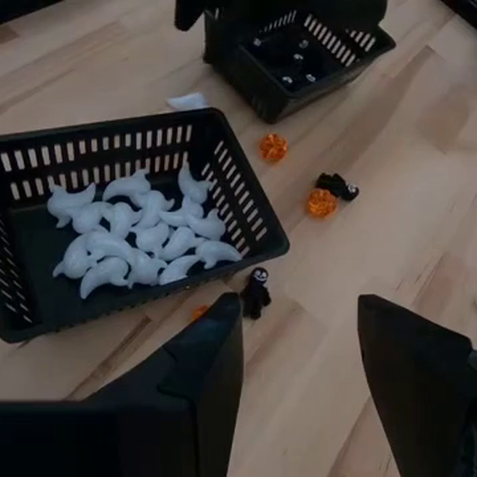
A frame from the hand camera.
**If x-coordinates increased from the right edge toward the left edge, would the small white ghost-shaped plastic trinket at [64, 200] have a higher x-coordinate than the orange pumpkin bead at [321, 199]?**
yes

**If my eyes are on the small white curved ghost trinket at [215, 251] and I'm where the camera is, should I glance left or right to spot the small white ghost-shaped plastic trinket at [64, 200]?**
left

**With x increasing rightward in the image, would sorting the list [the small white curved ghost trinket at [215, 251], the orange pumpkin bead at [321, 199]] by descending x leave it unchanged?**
no

